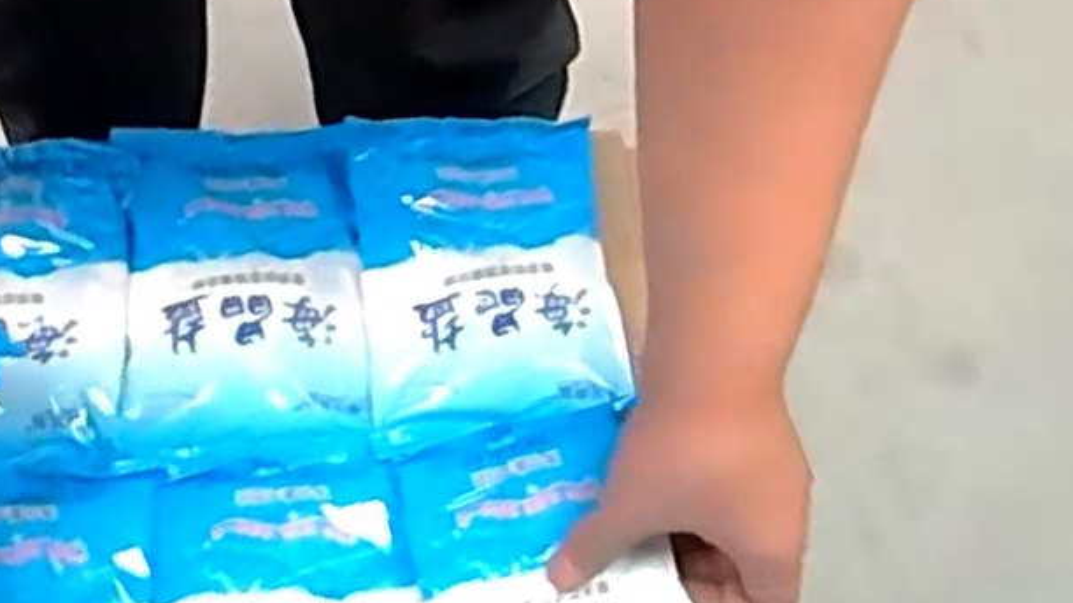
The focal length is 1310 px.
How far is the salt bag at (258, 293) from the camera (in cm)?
60.0
